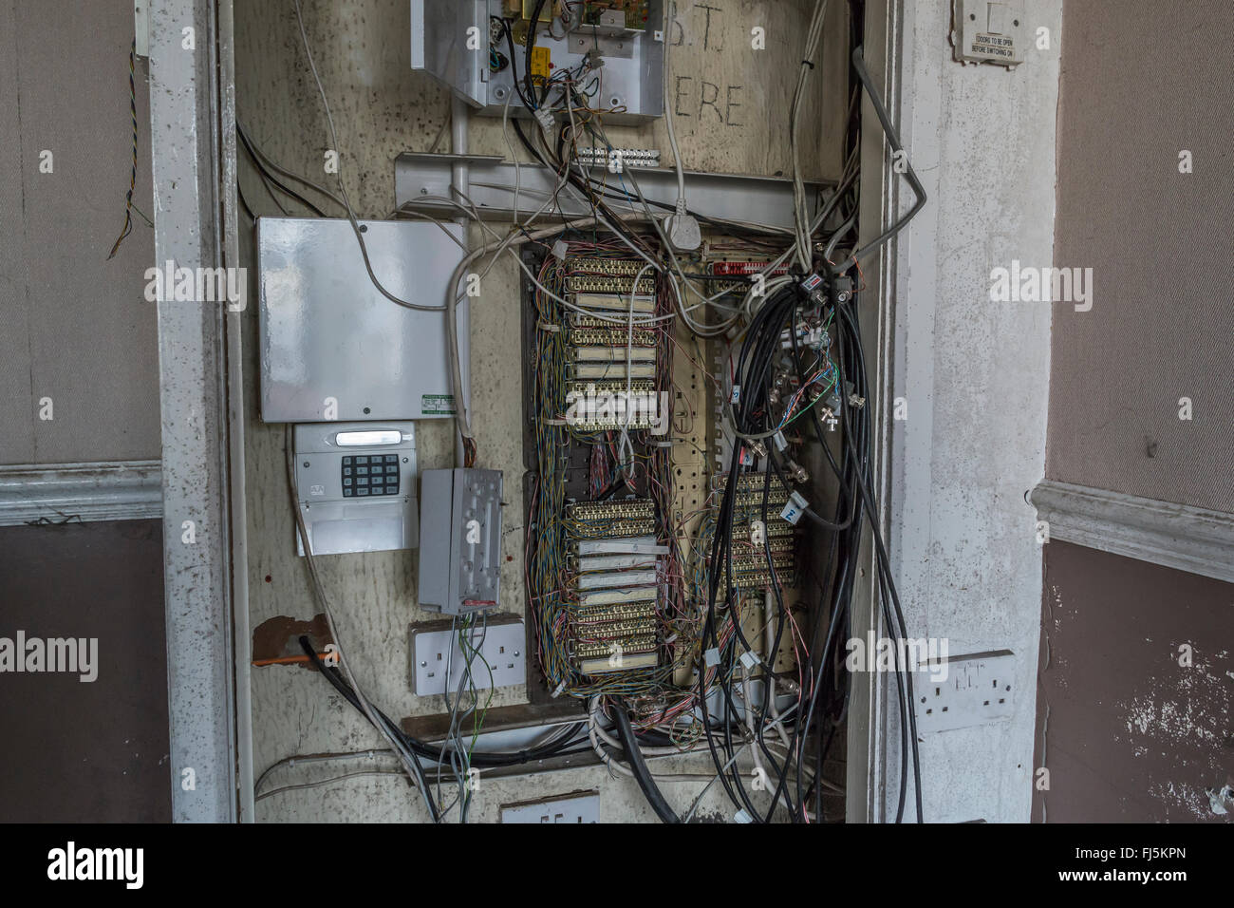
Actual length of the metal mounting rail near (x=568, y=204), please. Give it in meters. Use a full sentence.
Tip to tip, the metal mounting rail near (x=568, y=204) measures about 0.584 meters.

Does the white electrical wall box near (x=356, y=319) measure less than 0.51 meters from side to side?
yes

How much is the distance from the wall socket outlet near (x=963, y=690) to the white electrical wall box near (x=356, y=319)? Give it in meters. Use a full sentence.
The distance from the wall socket outlet near (x=963, y=690) to the white electrical wall box near (x=356, y=319) is 0.921 meters.

